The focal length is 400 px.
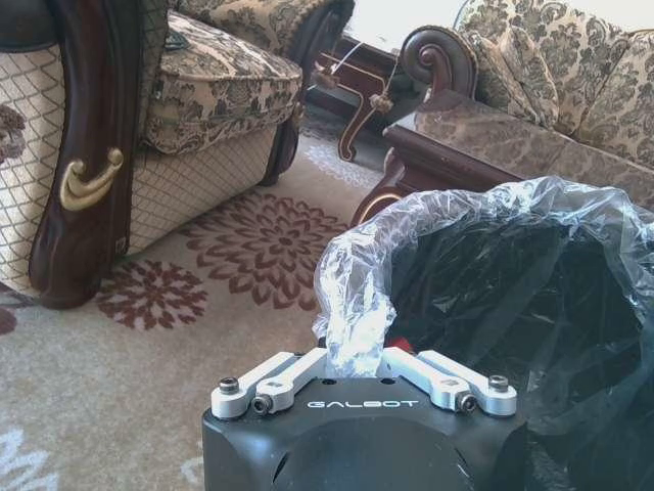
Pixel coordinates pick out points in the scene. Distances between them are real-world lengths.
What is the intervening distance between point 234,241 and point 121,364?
467 millimetres

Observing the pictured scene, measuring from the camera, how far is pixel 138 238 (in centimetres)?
83.2

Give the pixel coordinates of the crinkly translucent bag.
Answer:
(491,220)

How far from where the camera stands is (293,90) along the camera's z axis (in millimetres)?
1023

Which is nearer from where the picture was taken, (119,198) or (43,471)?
(43,471)

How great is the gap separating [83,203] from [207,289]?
1.135ft

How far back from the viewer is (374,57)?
163.8 cm

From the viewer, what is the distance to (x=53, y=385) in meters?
0.62

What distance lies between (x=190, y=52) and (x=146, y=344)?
0.54 m

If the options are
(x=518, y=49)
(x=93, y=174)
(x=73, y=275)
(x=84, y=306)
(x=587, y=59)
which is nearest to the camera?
(x=93, y=174)

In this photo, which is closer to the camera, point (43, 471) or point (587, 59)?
point (43, 471)

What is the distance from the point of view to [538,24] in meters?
1.84

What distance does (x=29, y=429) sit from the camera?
1.826 feet

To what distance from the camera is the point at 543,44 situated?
1847 mm

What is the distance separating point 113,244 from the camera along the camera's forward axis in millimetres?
751

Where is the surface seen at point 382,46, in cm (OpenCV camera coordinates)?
(21.7, -83.5, 162.6)

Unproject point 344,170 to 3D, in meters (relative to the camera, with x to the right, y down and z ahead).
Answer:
(0.070, -0.363, 1.792)

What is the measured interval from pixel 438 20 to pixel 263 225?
5.764 ft
